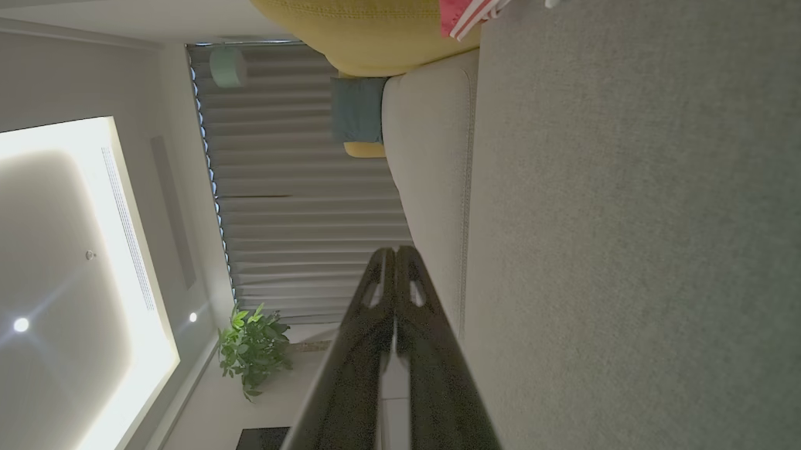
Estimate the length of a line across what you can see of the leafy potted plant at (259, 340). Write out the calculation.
Physical span ≈ 66.3 cm
Edge pixels: (223, 370), (281, 323)
Span in pixels = √((281 - 223)² + (370 - 323)²) = 75 px
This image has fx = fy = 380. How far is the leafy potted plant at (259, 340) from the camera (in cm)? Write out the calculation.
Depth = focal length × physical span / span in pixels = 380 × 66.3 / 75 = 335.9 cm
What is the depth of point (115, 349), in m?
2.78
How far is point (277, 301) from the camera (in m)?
4.40
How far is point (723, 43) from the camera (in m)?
0.12
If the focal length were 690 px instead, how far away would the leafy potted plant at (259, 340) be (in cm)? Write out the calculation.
Depth = focal length × physical span / span in pixels = 690 × 66.3 / 75 = 610.0 cm
